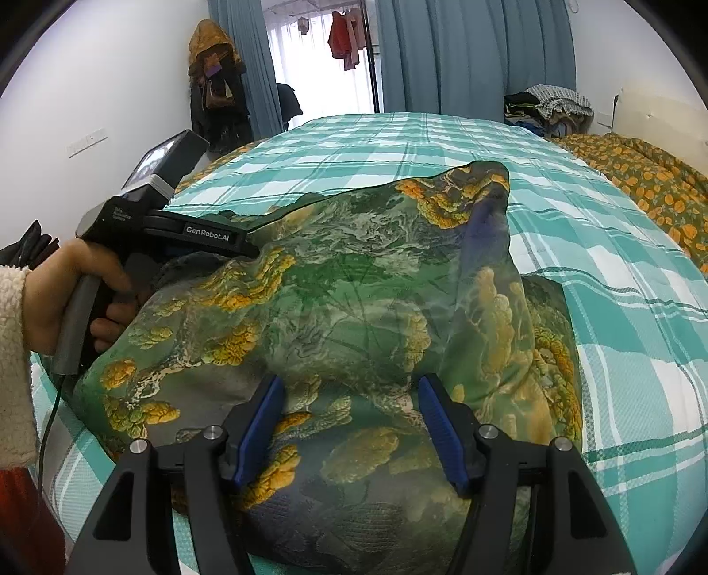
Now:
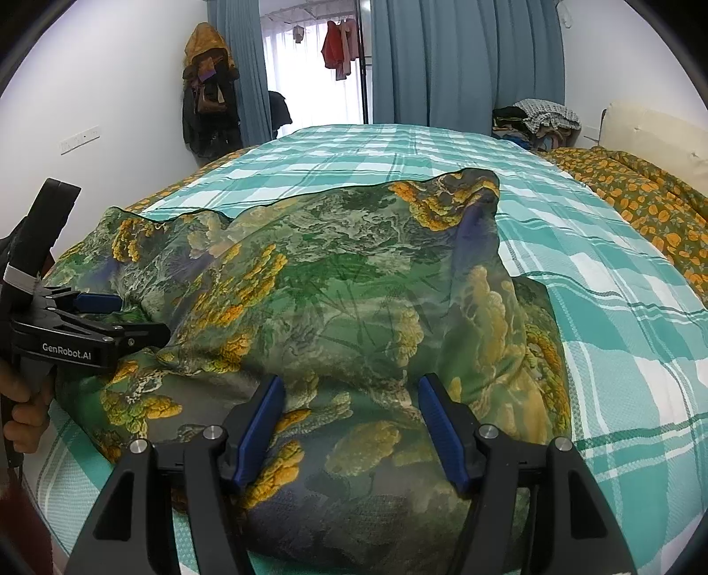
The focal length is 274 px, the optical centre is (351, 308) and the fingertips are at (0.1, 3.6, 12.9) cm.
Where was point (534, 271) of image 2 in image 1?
[550, 266]
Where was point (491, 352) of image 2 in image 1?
[495, 360]
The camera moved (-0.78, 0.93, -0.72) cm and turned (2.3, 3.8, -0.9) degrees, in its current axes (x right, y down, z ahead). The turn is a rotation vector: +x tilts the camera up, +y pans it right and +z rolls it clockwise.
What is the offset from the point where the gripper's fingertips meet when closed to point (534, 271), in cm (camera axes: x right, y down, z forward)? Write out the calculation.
Match in image 1: (550, 266)
Lens distortion: too large to triangulate
Depth by eye ≈ 24.4 cm
Right of the camera ≈ 19.8 cm
Down from the camera ≈ -4.0 cm
Offset = (right, down, depth) - fingertips = (19.8, -4.0, 24.4) - (0.1, 3.6, 12.9) = (19.7, -7.6, 11.5) cm
Is that point where the fingertips would close? no
